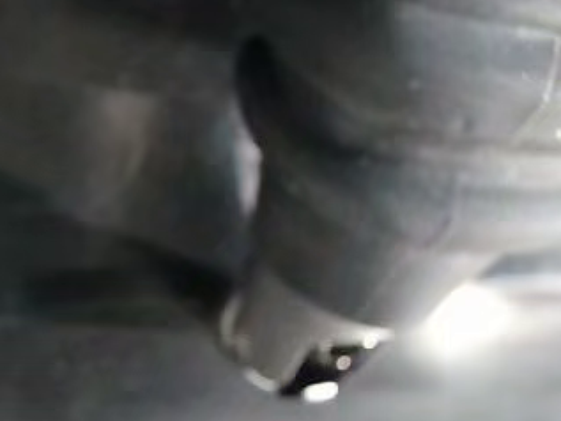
The additional distance from the camera to the point at (87,61), beyond the point at (473,131), is 49 millimetres.
Seen from the camera, the point at (9,36) lies at a depth of 127 millimetres.
The range from the camera to the point at (153,126) is 134 millimetres.
Seen from the camera, the point at (124,2) lies at a depth of 131 millimetres.
The Euclidean distance from the point at (9,36) to the point at (153,126) measures 43 millimetres.
